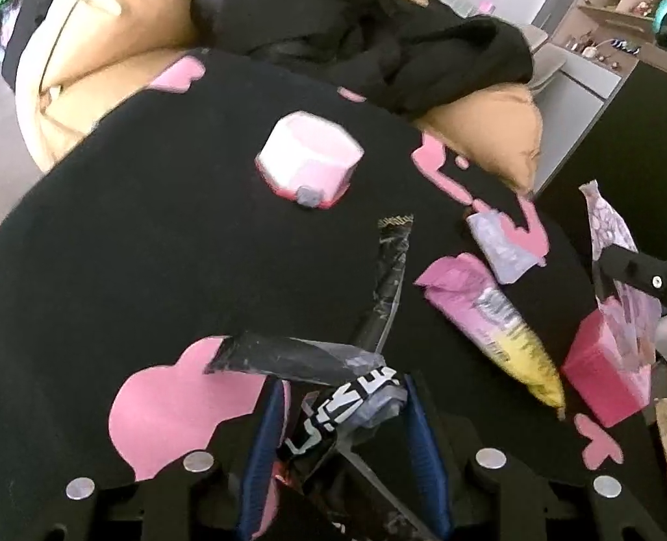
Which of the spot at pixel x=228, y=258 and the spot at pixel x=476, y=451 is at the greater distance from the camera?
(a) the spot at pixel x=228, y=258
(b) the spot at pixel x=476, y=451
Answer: (a) the spot at pixel x=228, y=258
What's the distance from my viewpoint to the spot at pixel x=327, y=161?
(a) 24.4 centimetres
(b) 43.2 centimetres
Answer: (a) 24.4 centimetres
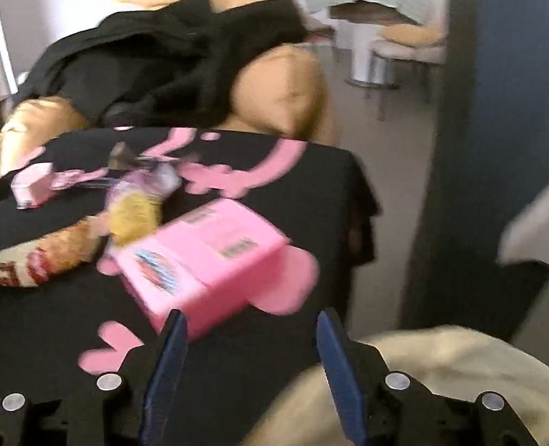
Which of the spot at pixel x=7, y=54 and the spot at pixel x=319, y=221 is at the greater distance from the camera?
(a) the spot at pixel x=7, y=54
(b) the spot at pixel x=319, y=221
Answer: (a) the spot at pixel x=7, y=54
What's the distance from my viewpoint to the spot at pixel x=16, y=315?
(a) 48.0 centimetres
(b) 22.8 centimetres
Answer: (b) 22.8 centimetres
